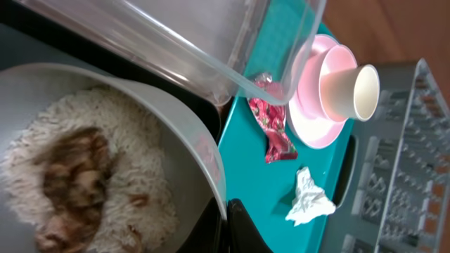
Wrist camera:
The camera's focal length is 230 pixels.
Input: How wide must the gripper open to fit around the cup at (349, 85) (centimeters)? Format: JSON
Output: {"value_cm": 8.6}
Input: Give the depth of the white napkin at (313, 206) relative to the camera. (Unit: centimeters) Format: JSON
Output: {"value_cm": 37.3}
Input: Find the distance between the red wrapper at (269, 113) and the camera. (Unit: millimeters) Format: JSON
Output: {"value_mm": 308}
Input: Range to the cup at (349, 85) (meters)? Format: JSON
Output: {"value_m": 0.302}
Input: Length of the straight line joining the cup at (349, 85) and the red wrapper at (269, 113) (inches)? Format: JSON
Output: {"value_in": 4.4}
